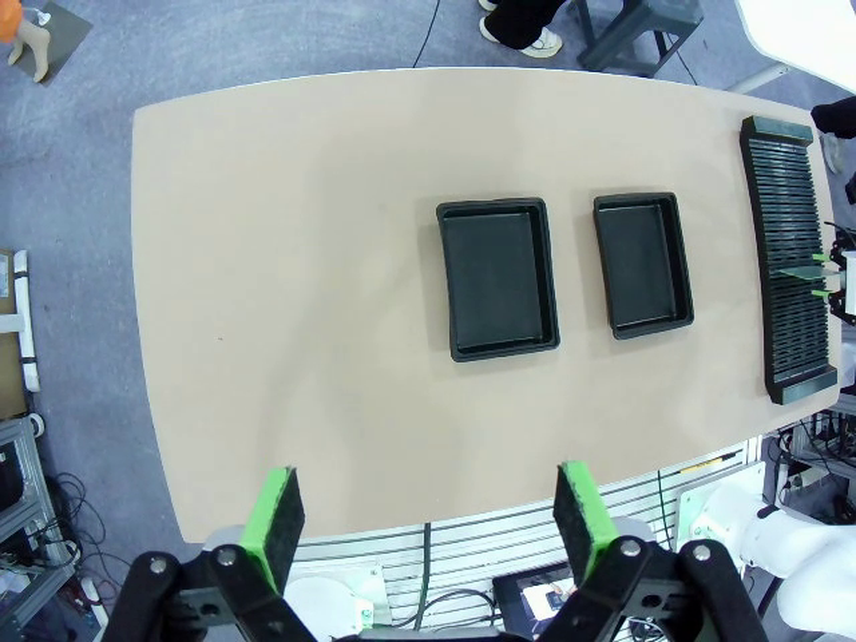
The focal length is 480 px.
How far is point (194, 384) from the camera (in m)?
0.557
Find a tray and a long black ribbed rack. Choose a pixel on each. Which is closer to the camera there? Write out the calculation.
Tray: at (495, 240), depth: about 59.9 cm
Long black ribbed rack: at (797, 371), depth: about 66.6 cm
Comparison: 59.9 < 66.6
Closer: tray
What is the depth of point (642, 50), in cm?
155.4
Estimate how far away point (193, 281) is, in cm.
54.9
